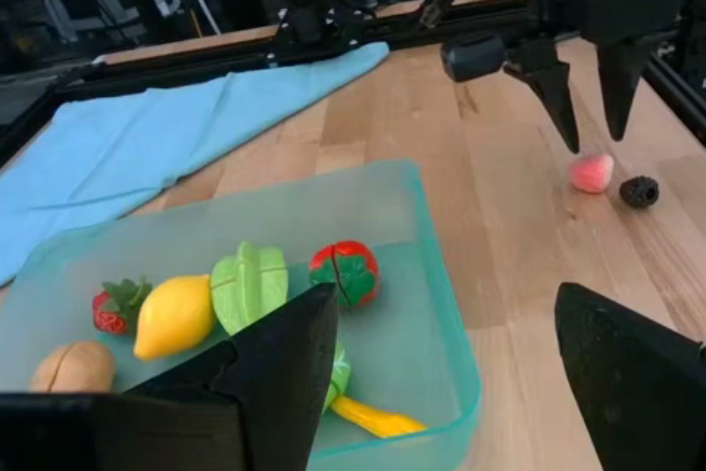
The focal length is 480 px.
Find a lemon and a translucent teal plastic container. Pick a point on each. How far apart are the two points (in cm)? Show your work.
Lemon: pixel (177, 321), depth ≈ 28.7 cm
Translucent teal plastic container: pixel (416, 377), depth ≈ 26.9 cm
Difference in the image plane ≈ 14.7 cm
Depth difference = 28.7 − 26.9 = 1.8 cm
Distance = √(difference in the image plane² + depth difference²) = √(14.7² + 1.8²) = 14.8 cm
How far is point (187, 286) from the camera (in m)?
0.30
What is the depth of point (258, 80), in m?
0.59
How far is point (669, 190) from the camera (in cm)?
35.0
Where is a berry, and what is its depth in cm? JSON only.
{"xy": [639, 189], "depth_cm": 33.2}
